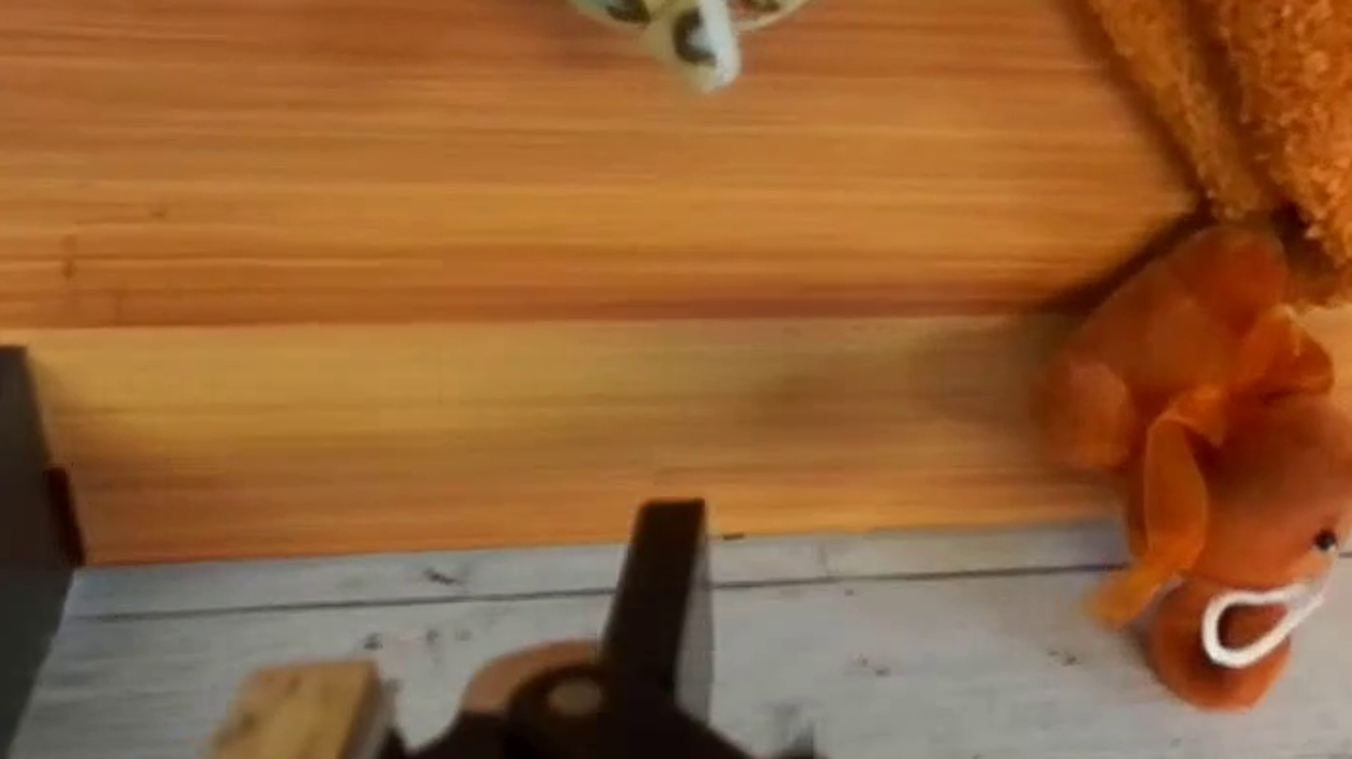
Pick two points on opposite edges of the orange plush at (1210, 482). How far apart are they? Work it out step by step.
True span ≈ 6.9 cm
Edge pixels: (1122, 285), (1287, 653)
Span in pixels = √((1287 - 1122)² + (653 - 285)²) = 403 px
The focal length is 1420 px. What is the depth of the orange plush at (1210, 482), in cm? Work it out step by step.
Depth = focal length × true span / span in pixels = 1420 × 6.9 / 403 = 24.3 cm
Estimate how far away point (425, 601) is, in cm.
25.3
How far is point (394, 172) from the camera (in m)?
0.218
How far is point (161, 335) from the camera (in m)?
0.226
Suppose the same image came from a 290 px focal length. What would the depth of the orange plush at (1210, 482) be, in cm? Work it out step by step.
Depth = focal length × true span / span in pixels = 290 × 6.9 / 403 = 5.0 cm
